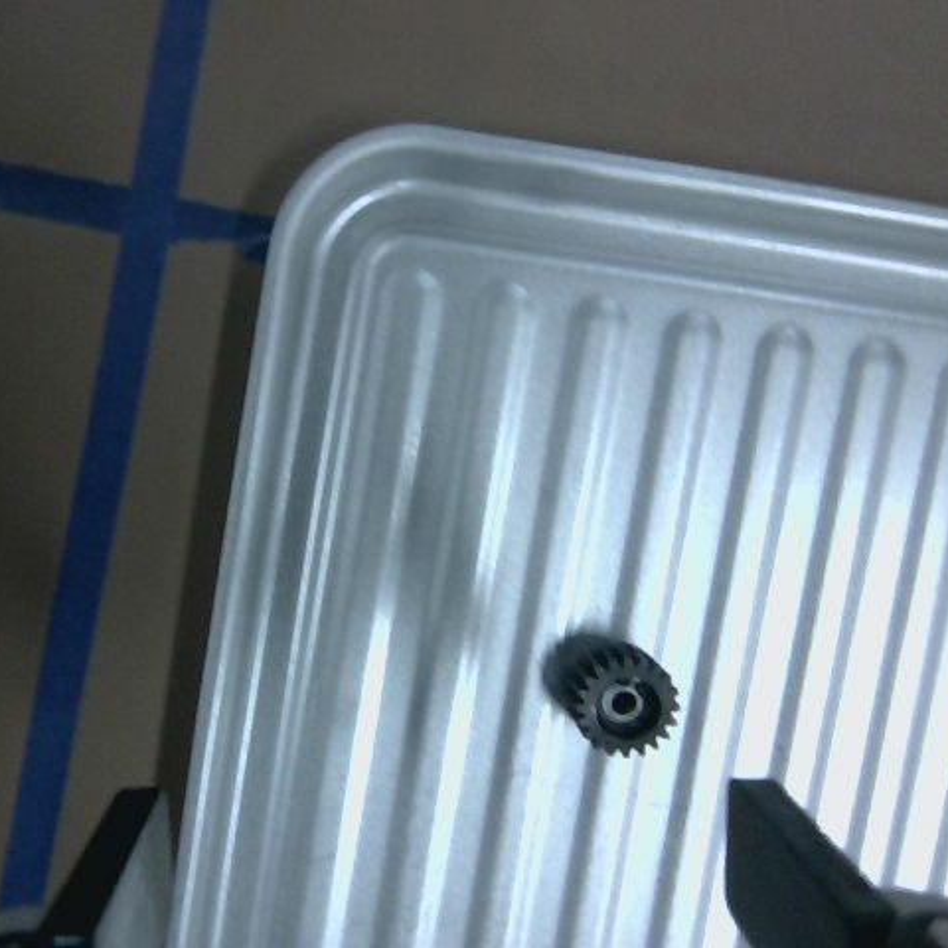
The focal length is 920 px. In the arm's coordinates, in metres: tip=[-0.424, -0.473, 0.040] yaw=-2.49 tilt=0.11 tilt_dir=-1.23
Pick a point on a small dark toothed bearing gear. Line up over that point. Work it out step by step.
Small dark toothed bearing gear: at (613, 690)
Going straight down, the gripper lands at: (422, 738)
Offset right in the image ≈ 0.039 m
Offset up in the image ≈ 0.012 m
Image right, in the arm's axes = (cos(yaw), sin(yaw)) = (cos(-2.49), sin(-2.49)) = (-0.795, -0.606)
Image up, in the arm's axes = (-sin(yaw), cos(yaw)) = (0.606, -0.795)
Move = offset right × image right + offset up × image up = 0.039 × (-0.795, -0.606) + 0.012 × (0.606, -0.795) = (-0.024, -0.033) m
Goal = tip + move = (-0.424, -0.473) + (-0.024, -0.033) = (-0.448, -0.506) m
Distance to move = √((-0.024)² + (-0.033)²) = 0.041 m
Lined up to begin with (within 0.02 m)? 0.041 ≥ 0.02, so no
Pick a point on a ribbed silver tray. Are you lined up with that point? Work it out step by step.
Ribbed silver tray: at (666, 405)
Going straight down, the gripper lands at: (422, 738)
Offset right in the image ≈ 0.055 m
Offset up in the image ≈ 0.072 m
Image right, in the arm's axes = (cos(yaw), sin(yaw)) = (cos(-2.49), sin(-2.49)) = (-0.795, -0.606)
Image up, in the arm's axes = (-sin(yaw), cos(yaw)) = (0.606, -0.795)
Move = offset right × image right + offset up × image up = 0.055 × (-0.795, -0.606) + 0.072 × (0.606, -0.795) = (0.000, -0.091) m
Goal = tip + move = (-0.424, -0.473) + (0.000, -0.091) = (-0.424, -0.564) m
Distance to move = √(0.000² + (-0.091)²) = 0.091 m
Lined up (within 0.02 m)? 0.091 ≥ 0.02, so no
